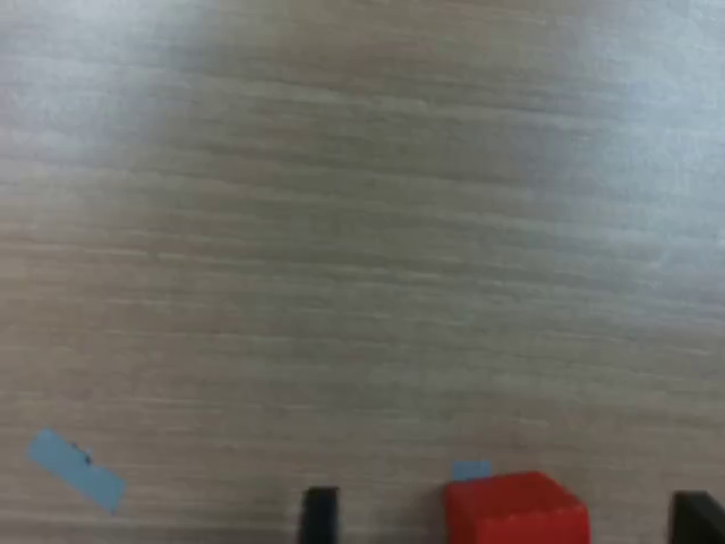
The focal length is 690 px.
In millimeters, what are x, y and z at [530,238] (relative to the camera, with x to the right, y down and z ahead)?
(42, -9, 172)

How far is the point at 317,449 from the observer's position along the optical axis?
16.6 cm

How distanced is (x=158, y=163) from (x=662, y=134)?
124 mm

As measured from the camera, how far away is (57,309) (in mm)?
158

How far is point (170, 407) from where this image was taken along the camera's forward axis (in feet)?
0.530

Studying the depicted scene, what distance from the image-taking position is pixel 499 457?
171 millimetres

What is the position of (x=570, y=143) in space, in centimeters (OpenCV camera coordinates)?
(5.2, -3.3, 17.3)

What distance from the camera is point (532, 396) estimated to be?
0.172 metres

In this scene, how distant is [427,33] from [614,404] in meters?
0.103

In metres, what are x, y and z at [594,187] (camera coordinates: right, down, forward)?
(0.058, -0.022, 0.174)

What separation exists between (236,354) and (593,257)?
0.091 metres

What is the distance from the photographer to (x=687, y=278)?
0.177 m

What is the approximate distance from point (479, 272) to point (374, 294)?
0.088ft

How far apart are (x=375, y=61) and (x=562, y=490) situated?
0.109m

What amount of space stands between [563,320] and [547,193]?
1.25 inches

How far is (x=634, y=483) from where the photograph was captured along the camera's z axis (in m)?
0.176

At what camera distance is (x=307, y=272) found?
165 millimetres

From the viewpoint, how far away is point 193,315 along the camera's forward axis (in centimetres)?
16.2
